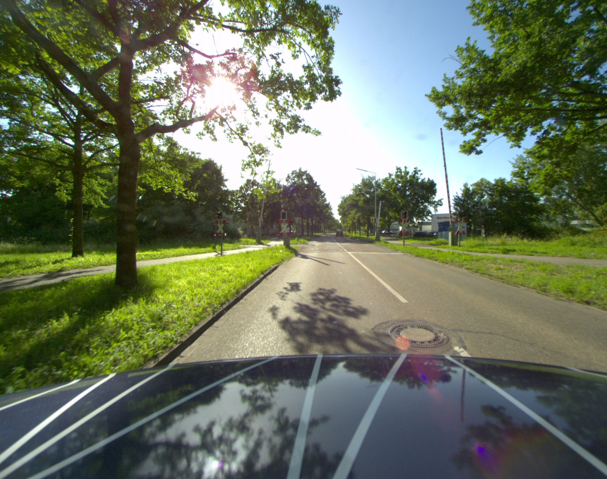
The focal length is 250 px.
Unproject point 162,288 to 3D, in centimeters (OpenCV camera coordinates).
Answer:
(-358, 125, 666)

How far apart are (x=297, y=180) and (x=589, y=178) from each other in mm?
45010

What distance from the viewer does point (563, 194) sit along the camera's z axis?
3301cm

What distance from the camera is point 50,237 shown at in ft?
105

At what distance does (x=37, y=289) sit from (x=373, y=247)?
18188mm

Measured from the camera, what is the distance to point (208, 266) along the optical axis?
9891 millimetres

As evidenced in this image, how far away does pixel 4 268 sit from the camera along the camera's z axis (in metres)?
10.3

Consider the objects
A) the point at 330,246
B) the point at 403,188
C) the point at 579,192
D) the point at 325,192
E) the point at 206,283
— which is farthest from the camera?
the point at 325,192

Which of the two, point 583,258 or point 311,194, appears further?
point 311,194

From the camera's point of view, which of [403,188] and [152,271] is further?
[403,188]

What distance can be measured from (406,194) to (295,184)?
20566 millimetres

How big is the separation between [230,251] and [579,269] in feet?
58.8

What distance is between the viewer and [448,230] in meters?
30.0

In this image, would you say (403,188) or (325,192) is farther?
(325,192)

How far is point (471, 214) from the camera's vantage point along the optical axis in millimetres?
34357

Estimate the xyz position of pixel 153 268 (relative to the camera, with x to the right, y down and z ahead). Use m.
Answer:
(-5.59, 1.09, 9.76)

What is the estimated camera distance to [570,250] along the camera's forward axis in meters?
14.0

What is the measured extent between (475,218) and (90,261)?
40.0 meters

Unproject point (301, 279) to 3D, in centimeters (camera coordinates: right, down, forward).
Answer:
(-5, 132, 821)

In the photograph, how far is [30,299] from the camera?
5.98 meters

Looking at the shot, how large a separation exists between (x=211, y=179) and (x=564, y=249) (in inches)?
1580

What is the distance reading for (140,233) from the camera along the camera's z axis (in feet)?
105

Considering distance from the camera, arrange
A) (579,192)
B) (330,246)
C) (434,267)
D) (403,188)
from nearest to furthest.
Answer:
(434,267)
(330,246)
(579,192)
(403,188)
